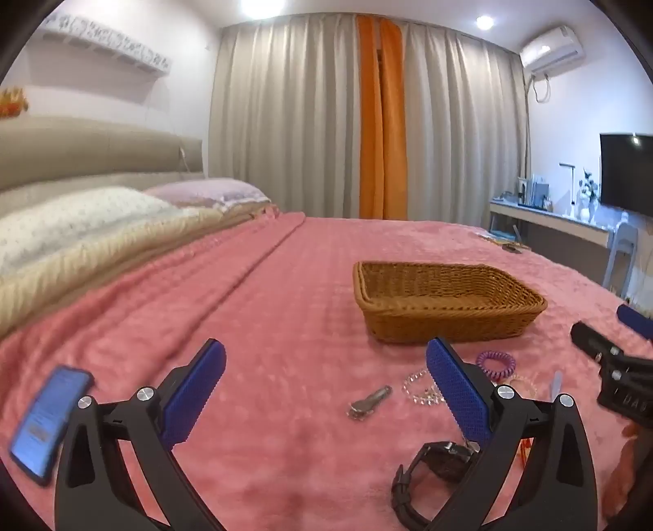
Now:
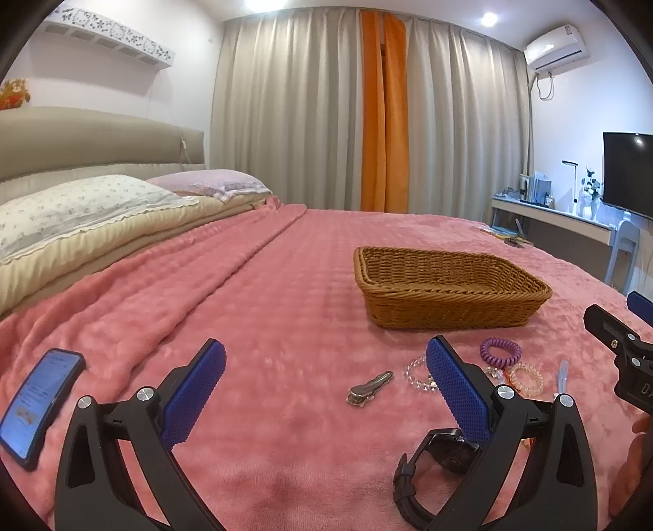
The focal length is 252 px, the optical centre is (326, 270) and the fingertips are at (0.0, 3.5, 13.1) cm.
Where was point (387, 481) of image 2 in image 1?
[385, 489]
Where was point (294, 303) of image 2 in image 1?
[296, 319]
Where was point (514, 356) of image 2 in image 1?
[508, 368]
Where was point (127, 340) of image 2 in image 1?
[133, 358]
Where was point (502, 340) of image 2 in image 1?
[498, 353]
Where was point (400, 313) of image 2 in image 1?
[398, 328]
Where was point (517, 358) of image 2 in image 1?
[511, 370]
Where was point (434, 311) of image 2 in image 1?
[431, 326]
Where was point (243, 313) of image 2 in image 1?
[246, 329]
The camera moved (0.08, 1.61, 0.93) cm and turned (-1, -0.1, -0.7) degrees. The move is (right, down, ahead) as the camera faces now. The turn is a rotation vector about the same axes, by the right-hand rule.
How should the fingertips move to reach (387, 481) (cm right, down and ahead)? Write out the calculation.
In image 1: (385, 489)
Lens distortion: too large to triangulate
Estimated depth ≈ 11.4 cm
Right of the camera ≈ 3.8 cm
Down from the camera ≈ 13.4 cm
From the fingertips = (right, down, depth) − fingertips = (3.8, 13.4, 11.4) − (0.0, 3.5, 13.1) = (3.8, 9.9, -1.7) cm
Would the fingertips close on that exact spot? no
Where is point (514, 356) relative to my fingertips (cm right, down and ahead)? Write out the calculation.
In image 1: (508, 368)
Lens distortion: too large to triangulate
Estimated depth ≈ 20.6 cm
Right of the camera ≈ 20.5 cm
Down from the camera ≈ 9.4 cm
From the fingertips = (right, down, depth) − fingertips = (20.5, 9.4, 20.6) − (0.0, 3.5, 13.1) = (20.5, 5.9, 7.5) cm
Would the fingertips close on that exact spot? no
